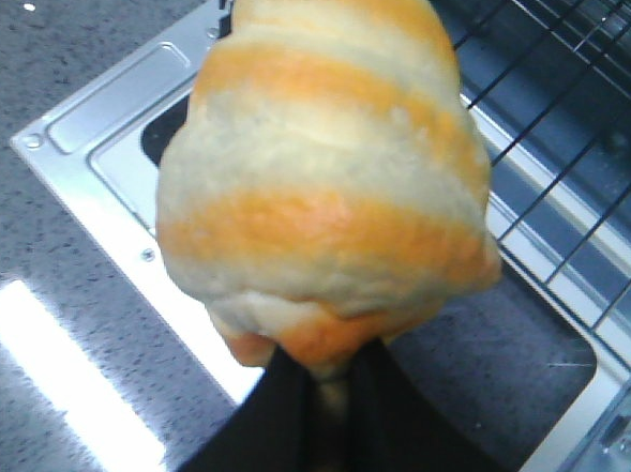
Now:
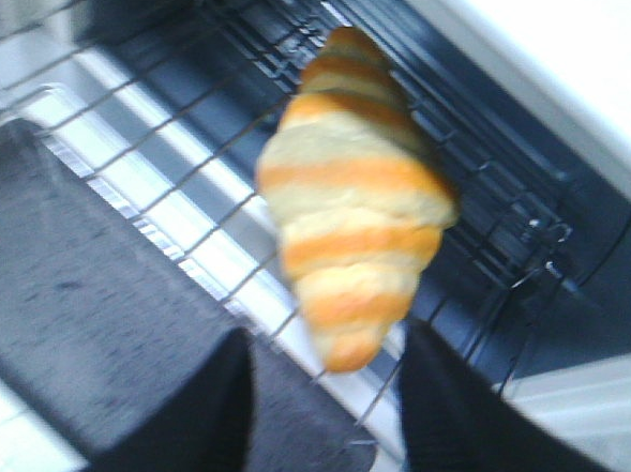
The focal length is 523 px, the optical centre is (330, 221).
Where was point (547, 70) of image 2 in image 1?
out of view
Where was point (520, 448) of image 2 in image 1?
on the gripper
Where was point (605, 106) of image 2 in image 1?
out of view
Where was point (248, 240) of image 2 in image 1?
hidden
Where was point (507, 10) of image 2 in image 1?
out of view
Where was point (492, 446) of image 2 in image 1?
on the gripper
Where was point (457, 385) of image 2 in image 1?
on the gripper
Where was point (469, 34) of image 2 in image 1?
out of view
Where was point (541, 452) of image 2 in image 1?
on the gripper
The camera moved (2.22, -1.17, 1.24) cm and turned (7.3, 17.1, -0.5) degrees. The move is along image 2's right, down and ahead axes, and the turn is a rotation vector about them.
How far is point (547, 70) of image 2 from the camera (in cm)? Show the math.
Same point in image 1: out of view, so can't triangulate
Depth by eye ≈ 12.2 cm
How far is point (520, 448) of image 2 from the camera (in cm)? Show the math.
Same point in image 1: it moves with the camera, so can't triangulate
Depth by eye ≈ 6.8 cm
